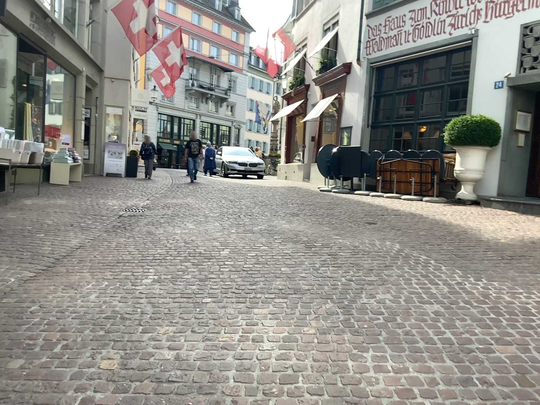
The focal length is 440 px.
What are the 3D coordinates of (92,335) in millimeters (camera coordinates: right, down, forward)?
(-1082, 831, 2781)

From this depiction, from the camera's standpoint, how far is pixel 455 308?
10.6ft

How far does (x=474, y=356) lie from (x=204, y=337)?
1.59m

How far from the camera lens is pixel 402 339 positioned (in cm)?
274

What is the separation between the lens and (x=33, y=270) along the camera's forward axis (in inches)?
160

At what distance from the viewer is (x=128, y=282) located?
378cm

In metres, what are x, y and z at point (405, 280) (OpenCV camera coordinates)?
(1.22, 0.68, 3.87)

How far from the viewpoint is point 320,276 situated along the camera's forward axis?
4.03m

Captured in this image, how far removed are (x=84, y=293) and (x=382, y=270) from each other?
2.63 metres

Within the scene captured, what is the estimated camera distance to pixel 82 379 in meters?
2.29

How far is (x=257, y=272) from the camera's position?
4.14 meters

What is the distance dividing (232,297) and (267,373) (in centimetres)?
114

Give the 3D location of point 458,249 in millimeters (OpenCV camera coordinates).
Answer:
(2126, 511, 4914)

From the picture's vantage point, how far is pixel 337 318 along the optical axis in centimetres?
305

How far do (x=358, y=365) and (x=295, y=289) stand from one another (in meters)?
1.26

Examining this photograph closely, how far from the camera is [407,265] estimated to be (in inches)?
171

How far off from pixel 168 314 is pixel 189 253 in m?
1.74

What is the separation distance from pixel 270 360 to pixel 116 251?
2.88m
